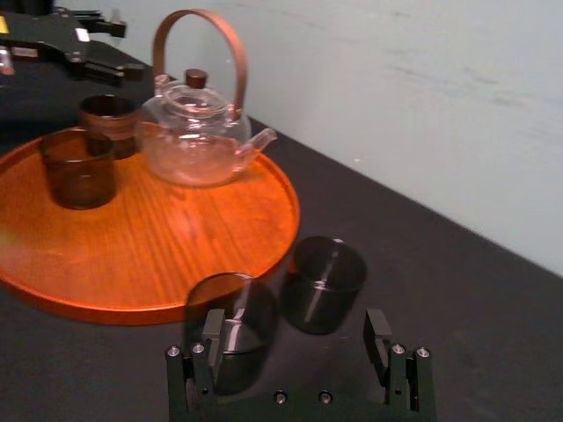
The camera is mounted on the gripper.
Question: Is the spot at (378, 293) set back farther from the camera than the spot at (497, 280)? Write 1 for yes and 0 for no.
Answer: 0

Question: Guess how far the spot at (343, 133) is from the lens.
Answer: 0.552 meters

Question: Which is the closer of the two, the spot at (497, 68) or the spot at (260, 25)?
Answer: the spot at (497, 68)

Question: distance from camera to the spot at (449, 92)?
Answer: 0.443 meters

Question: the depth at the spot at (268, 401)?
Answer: 0.124 meters

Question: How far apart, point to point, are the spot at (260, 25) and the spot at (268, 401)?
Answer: 0.577 meters

